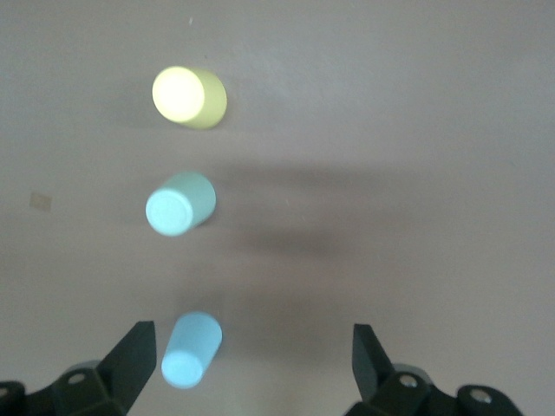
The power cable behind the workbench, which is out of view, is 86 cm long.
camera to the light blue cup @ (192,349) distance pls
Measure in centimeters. 45.5 cm
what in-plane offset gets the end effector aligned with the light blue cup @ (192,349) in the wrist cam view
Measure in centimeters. left: 10.6 cm, down: 16.4 cm
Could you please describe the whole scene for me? Three smooth, cup-like objects in pale yellow, light teal and light blue are spread out on a plain greyish surface. Two black gripper fingers reach in from the bottom corners, and soft shadows fall across the middle of the surface.
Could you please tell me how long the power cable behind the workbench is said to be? The power cable is said to be 86 cm long.
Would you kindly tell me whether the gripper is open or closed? It is open.
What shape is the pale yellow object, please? It is roughly cylindrical, with a round end.
